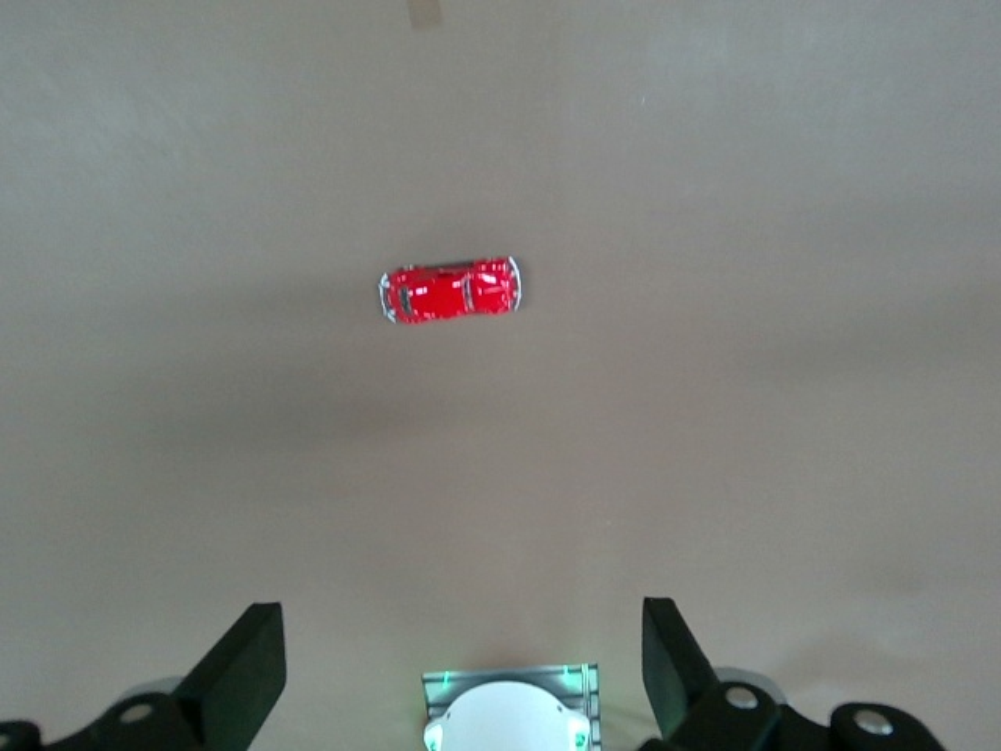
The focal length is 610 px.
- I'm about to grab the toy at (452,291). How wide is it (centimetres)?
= 4.4
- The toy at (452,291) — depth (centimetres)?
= 48.8
